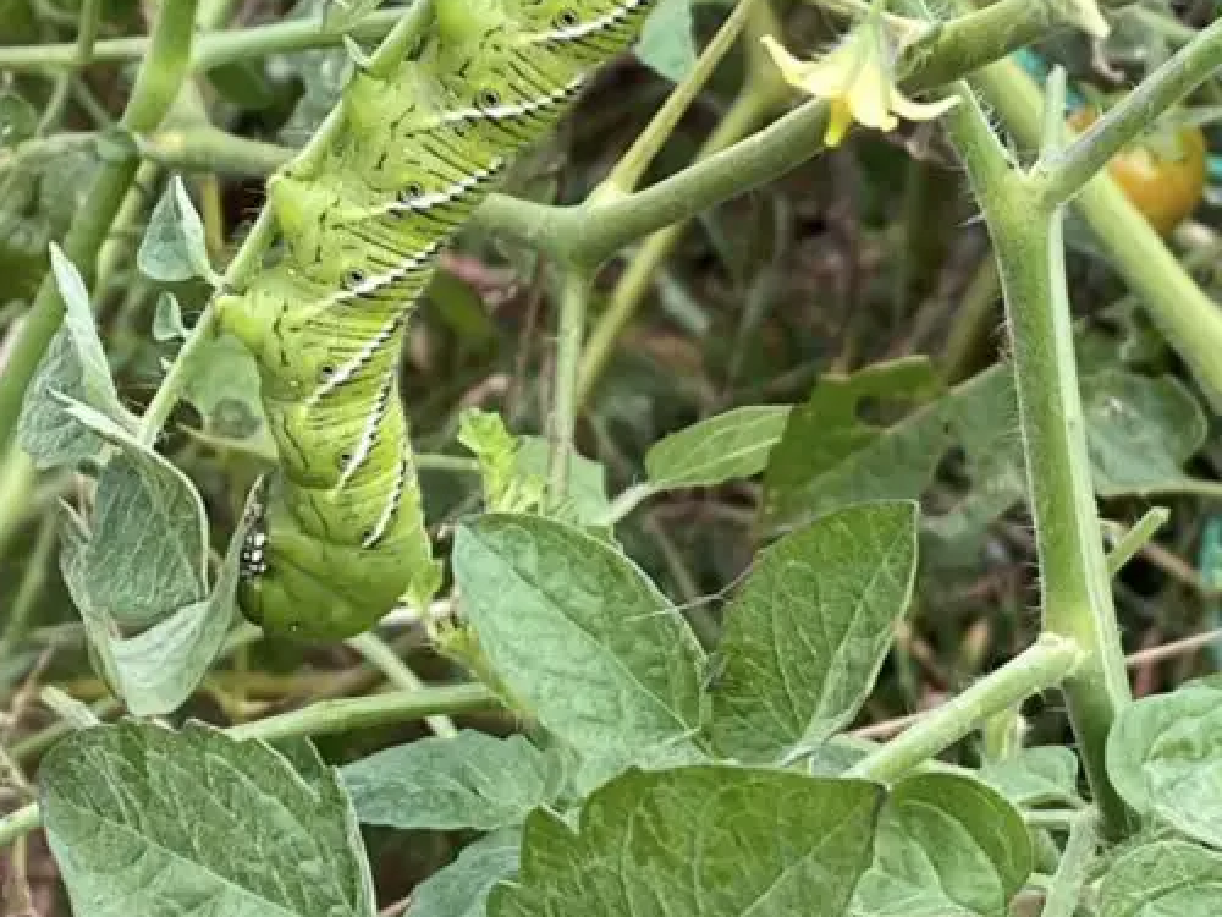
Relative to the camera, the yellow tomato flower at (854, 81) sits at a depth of 0.343 m.
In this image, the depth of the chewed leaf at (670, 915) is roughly 0.348 m.
